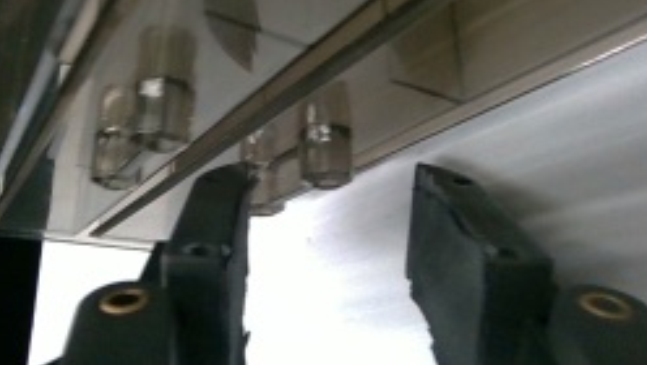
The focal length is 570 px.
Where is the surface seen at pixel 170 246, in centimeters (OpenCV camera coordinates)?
(-2.0, 0.8, 7.4)

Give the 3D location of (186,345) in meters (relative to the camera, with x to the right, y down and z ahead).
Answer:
(-0.018, 0.021, 0.073)

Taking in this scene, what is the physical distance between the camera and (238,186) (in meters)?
0.09

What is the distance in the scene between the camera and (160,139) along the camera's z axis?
0.302ft

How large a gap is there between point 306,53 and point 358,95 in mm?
16

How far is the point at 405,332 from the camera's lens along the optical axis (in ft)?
0.38

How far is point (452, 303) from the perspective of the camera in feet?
0.27

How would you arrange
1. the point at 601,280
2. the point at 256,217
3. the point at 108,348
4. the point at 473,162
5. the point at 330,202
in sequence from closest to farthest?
the point at 108,348 → the point at 601,280 → the point at 473,162 → the point at 330,202 → the point at 256,217

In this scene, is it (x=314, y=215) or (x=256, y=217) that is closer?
(x=314, y=215)

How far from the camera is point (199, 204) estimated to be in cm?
8.4

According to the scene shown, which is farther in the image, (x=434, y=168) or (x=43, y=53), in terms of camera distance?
(x=434, y=168)

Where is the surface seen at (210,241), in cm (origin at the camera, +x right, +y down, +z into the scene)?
(-1.5, 0.8, 7.6)

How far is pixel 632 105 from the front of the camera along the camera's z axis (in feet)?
0.28

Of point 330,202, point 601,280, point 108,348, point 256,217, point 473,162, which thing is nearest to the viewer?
point 108,348

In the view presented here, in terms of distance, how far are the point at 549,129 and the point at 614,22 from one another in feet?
0.06

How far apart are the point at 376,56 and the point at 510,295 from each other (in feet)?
0.13

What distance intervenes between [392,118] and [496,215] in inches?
1.28

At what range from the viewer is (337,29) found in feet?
0.27

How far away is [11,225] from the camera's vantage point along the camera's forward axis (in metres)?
0.18

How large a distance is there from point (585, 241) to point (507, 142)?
0.073 feet

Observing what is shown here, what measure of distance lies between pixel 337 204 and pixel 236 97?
0.05 meters

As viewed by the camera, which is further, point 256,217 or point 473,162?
point 256,217

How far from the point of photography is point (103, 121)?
107 mm
